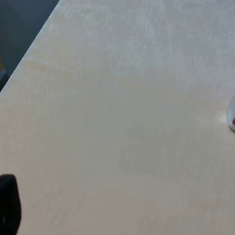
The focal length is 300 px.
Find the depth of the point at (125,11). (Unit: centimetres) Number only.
58.9
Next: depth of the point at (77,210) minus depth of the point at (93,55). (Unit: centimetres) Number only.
-16.0
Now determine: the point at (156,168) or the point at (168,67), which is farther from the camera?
point at (168,67)
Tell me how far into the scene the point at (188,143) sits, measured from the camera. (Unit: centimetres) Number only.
40.7
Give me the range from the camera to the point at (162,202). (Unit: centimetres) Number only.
35.5
